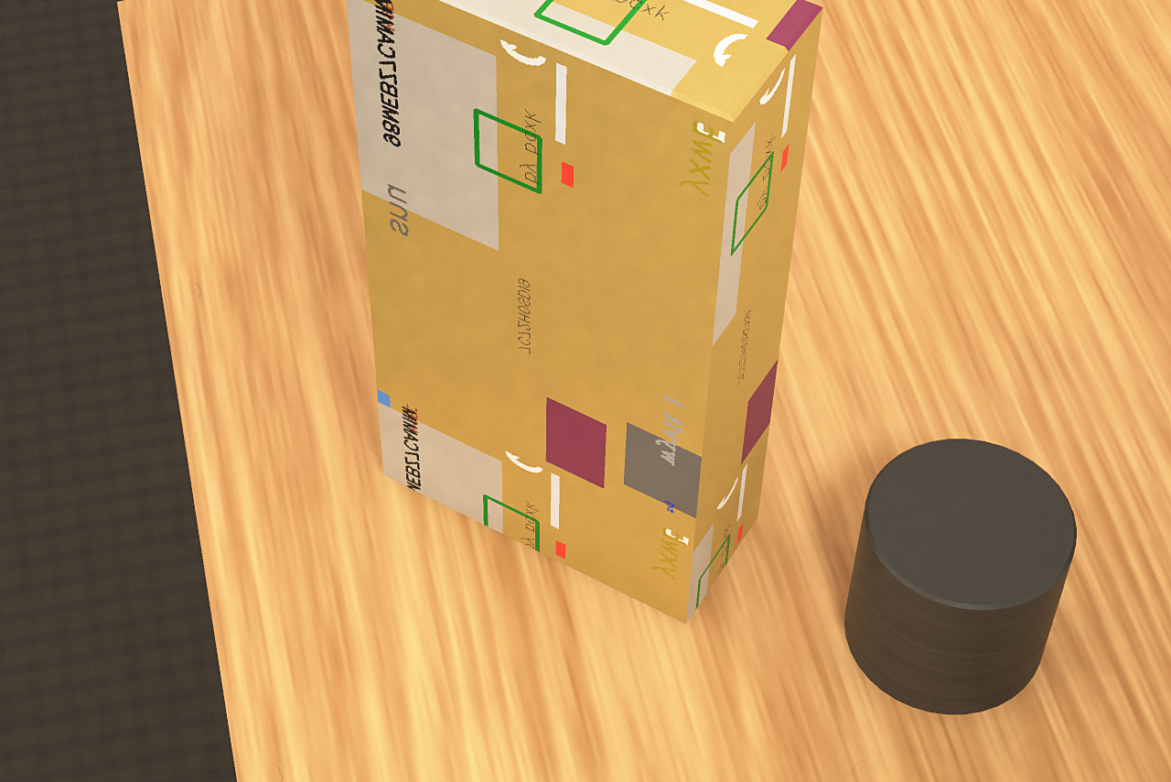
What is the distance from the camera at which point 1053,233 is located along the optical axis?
0.64 meters

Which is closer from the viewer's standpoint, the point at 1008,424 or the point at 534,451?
the point at 534,451

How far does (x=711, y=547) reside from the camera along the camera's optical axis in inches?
21.59

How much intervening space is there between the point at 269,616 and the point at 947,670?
16.0 centimetres

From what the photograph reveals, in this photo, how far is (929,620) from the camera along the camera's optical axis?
1.696ft

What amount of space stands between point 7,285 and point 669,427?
47.12 inches

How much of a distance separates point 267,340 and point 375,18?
0.17 metres

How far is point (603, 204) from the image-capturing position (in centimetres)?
46.6

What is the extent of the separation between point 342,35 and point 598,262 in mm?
234

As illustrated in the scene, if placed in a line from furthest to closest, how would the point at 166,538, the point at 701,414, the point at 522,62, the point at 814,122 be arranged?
the point at 166,538, the point at 814,122, the point at 701,414, the point at 522,62

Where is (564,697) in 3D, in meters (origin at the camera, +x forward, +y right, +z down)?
(0.545, -0.005, 0.071)

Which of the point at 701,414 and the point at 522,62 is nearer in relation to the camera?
the point at 522,62

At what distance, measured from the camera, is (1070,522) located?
20.64 inches

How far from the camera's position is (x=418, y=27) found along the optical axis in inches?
18.03

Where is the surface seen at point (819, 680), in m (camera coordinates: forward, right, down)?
(0.549, 0.055, 0.068)

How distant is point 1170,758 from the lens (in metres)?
0.54

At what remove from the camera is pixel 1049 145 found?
2.178ft

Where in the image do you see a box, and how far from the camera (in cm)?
(584,266), 48.3 cm
